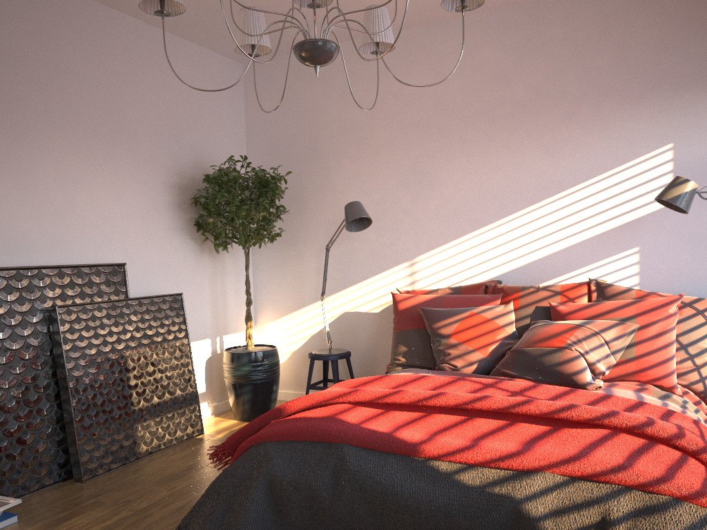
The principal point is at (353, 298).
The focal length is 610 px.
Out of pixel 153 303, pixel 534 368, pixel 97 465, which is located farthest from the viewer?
pixel 153 303

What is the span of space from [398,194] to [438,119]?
63cm

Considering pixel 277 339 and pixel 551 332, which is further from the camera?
pixel 277 339

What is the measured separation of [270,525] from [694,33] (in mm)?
3731

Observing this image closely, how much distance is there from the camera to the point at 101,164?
12.9 ft

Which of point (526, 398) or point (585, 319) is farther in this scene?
point (585, 319)

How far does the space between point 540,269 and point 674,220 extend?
873 mm

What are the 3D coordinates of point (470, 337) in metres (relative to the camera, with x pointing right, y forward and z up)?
(0.70, 3.67, -0.24)

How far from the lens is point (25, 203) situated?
11.4 ft

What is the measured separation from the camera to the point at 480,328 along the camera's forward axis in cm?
372

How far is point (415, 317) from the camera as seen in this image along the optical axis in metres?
4.02

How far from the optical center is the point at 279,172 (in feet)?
17.0

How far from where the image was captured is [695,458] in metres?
2.14

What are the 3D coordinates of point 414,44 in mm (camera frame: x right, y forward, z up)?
(454, 4547, 1891)

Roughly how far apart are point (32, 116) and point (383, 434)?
8.99 feet

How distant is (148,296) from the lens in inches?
160

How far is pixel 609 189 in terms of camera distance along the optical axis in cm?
402

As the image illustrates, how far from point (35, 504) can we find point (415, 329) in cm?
237

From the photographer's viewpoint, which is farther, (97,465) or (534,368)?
(97,465)

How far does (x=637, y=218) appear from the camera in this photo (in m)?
3.96

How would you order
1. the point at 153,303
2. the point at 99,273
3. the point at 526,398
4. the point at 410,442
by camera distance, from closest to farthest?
the point at 410,442
the point at 526,398
the point at 99,273
the point at 153,303

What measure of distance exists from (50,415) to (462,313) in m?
2.50

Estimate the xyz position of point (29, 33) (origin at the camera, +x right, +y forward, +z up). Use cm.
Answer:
(-185, 349, 152)
